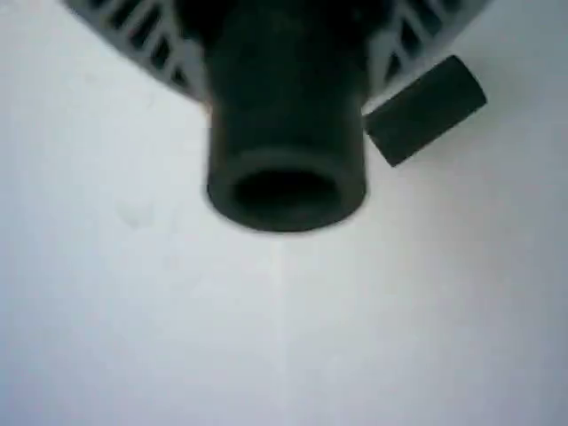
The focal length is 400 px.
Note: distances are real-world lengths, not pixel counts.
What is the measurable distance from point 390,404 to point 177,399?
0.13 metres

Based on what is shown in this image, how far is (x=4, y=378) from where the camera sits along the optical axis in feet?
0.87

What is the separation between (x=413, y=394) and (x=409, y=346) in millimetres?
28

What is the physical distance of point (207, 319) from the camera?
27.1cm

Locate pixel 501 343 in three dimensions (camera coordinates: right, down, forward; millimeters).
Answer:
(130, 82, 252)

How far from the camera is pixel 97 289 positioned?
0.28 metres

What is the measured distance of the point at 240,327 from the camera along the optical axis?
10.54 inches

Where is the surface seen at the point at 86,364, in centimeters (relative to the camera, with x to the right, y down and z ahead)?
(-13.7, 10.0, 26.5)

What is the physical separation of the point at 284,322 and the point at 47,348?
16.1cm

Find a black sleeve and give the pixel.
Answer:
[427, 111]

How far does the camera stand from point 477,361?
24.9 cm

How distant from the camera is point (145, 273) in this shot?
286mm

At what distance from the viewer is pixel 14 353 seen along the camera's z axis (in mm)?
271

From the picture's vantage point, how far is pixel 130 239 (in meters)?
0.30
